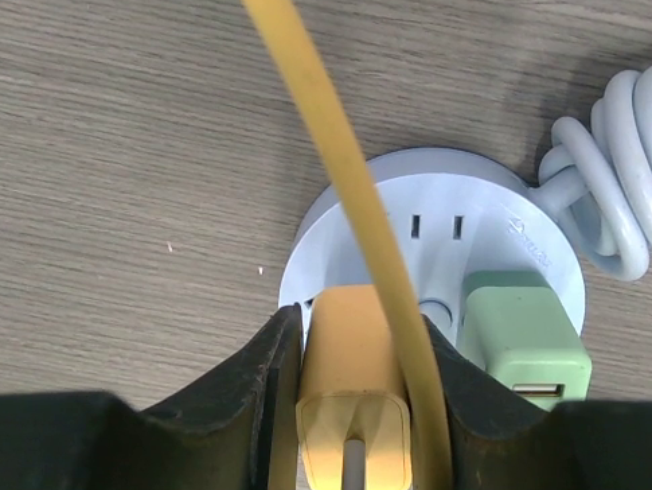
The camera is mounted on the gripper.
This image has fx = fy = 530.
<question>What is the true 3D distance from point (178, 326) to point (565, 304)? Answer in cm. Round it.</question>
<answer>Roughly 14 cm.</answer>
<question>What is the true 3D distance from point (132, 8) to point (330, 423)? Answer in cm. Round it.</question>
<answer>Roughly 13 cm.</answer>
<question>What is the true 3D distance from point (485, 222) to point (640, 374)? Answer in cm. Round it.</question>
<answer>Roughly 11 cm.</answer>
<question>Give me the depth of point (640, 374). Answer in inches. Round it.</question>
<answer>Roughly 8 in.</answer>
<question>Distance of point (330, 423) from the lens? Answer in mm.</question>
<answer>Roughly 116 mm.</answer>
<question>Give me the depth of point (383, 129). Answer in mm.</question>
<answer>Roughly 169 mm.</answer>
